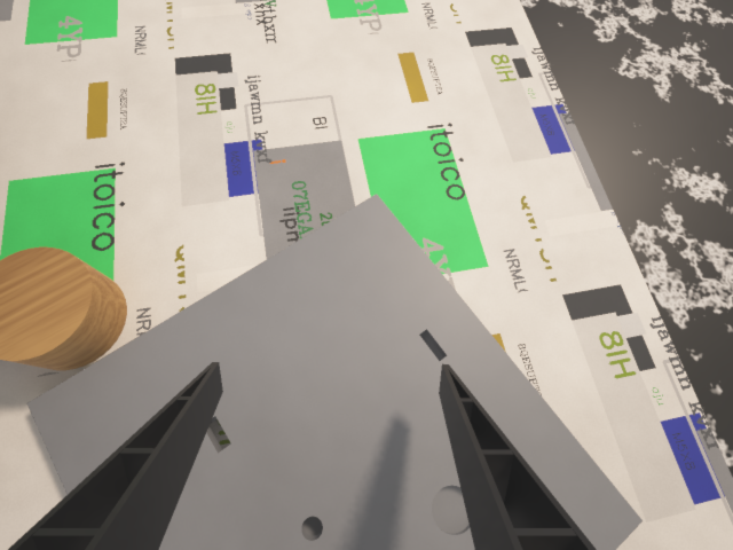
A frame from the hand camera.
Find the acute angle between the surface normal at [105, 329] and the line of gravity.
90 deg
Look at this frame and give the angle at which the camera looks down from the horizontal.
69 deg
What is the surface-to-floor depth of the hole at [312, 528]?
0.8 cm
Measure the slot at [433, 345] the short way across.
0.5 cm
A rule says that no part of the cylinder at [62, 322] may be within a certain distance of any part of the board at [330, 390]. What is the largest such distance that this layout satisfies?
0.5 cm
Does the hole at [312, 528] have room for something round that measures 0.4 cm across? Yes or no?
Yes
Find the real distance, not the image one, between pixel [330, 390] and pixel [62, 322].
11.7 cm
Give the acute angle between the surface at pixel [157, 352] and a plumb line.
90 deg
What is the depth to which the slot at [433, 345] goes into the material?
0.7 cm
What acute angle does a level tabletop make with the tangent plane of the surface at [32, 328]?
0 deg
